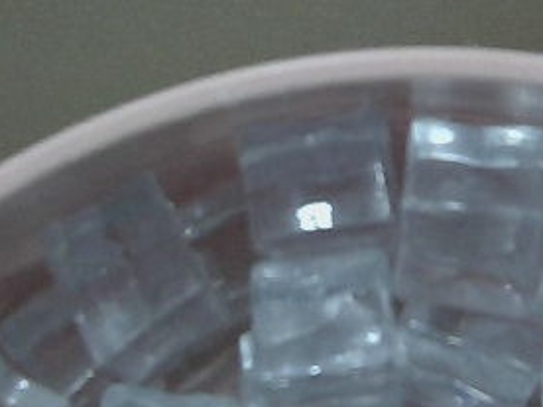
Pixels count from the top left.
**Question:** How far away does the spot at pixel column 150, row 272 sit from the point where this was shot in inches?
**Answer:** Seen from the camera, the spot at pixel column 150, row 272 lies at a depth of 5.8 inches.

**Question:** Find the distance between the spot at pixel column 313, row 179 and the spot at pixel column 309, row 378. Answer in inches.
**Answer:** As the crow flies, the spot at pixel column 313, row 179 to the spot at pixel column 309, row 378 is 1.3 inches.

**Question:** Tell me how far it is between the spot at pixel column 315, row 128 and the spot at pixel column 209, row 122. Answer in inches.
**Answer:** The distance of the spot at pixel column 315, row 128 from the spot at pixel column 209, row 122 is about 0.9 inches.

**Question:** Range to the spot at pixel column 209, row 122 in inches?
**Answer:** From the look of it, the spot at pixel column 209, row 122 is 4.4 inches from the camera.

